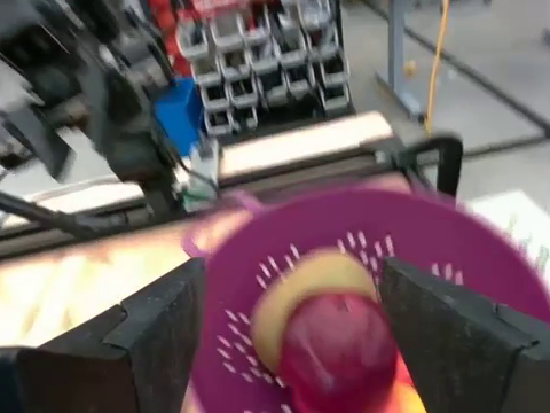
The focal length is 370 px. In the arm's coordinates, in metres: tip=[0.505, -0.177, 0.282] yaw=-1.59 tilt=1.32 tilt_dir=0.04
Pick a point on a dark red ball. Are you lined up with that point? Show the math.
Dark red ball: at (337, 337)
Spot straight below the gripper: (307, 344)
Error right in the image ≈ 0.011 m
Error up in the image ≈ 0.000 m
Image right, in the arm's axes = (cos(yaw), sin(yaw)) = (cos(-1.59), sin(-1.59)) = (-0.019, -1.000)
Image up, in the arm's axes = (-sin(yaw), cos(yaw)) = (1.000, -0.019)
Move = error right × image right + error up × image up = 0.011 × (-0.019, -1.000) + 0.000 × (1.000, -0.019) = (0.000, -0.011) m
New position = tip + move = (0.505, -0.177) + (0.000, -0.011) = (0.505, -0.188) m
Distance to move = √(0.000² + (-0.011)²) = 0.011 m
Lined up (within 0.02 m)? 0.011 < 0.02, so yes
